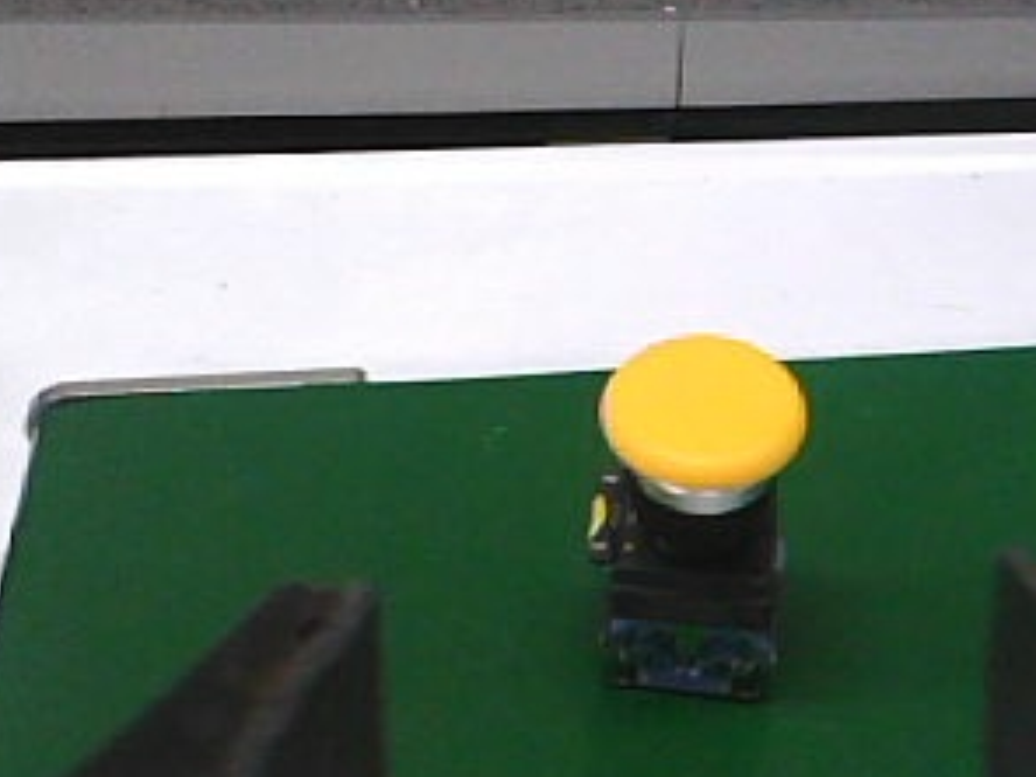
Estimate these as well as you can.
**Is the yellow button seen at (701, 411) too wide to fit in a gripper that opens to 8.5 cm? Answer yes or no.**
no

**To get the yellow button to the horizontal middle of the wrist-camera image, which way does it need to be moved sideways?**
left

